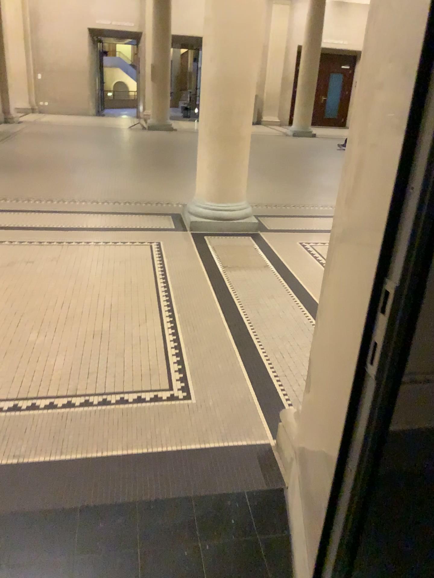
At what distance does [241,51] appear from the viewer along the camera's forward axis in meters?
4.40

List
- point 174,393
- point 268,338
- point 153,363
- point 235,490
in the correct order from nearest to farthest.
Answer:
1. point 235,490
2. point 174,393
3. point 153,363
4. point 268,338

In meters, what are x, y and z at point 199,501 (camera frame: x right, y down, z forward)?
(-0.06, 0.79, 1.74)

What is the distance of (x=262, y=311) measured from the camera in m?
3.25

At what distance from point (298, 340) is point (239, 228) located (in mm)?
2248

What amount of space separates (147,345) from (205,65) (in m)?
2.96

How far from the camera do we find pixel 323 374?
1353 millimetres

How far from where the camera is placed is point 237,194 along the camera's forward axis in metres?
4.92

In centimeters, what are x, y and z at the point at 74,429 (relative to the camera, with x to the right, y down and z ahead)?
(-60, 62, 205)

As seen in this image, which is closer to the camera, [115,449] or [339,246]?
[339,246]

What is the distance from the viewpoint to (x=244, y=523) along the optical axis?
166 cm

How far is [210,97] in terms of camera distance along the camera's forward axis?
4.52 metres

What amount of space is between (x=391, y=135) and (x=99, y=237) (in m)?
3.96

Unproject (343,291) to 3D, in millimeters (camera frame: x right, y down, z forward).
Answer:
(310, 21, 1168)

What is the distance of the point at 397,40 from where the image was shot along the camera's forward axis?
90cm

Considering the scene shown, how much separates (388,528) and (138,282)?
290 centimetres

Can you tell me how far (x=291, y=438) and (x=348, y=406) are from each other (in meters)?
1.00

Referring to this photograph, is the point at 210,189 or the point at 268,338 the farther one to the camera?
the point at 210,189

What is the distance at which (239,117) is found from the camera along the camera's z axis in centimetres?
463

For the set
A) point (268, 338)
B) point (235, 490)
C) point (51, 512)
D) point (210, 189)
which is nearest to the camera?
point (51, 512)

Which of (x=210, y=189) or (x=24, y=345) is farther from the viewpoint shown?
(x=210, y=189)

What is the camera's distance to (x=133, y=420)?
2.13 metres

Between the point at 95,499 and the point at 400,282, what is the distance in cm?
143
